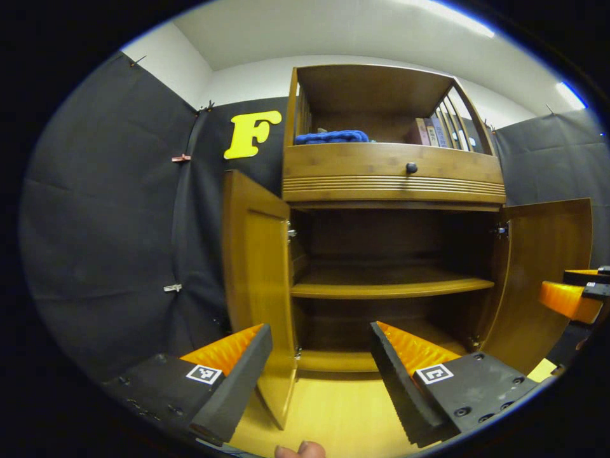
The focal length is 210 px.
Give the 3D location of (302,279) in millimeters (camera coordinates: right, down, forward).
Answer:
(-10, 167, 575)

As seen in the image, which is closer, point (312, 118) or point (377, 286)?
point (377, 286)

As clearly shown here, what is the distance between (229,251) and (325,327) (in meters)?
0.742

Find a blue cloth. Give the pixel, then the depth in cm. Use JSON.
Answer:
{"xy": [330, 137], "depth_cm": 47.3}

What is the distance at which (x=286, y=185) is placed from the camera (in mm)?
446

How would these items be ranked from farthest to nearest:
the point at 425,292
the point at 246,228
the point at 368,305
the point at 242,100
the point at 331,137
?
the point at 242,100, the point at 368,305, the point at 331,137, the point at 425,292, the point at 246,228

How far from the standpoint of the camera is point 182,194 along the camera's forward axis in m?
0.900

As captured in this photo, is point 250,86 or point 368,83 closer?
point 368,83

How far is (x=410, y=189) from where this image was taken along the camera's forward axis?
1.262 feet

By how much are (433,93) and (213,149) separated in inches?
42.76

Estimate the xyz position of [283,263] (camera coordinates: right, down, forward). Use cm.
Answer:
(-4.4, 7.7, 39.1)

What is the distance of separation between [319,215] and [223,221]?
66.6 centimetres

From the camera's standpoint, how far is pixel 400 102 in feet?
2.114

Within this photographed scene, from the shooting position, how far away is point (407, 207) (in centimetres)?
39.7

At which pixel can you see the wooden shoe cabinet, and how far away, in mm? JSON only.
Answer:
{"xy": [391, 178], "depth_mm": 396}

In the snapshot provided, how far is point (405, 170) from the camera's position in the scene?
38.9 centimetres

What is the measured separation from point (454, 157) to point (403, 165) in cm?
14.4

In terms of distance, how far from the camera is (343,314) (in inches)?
29.88

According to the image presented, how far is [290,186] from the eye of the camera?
0.444 meters
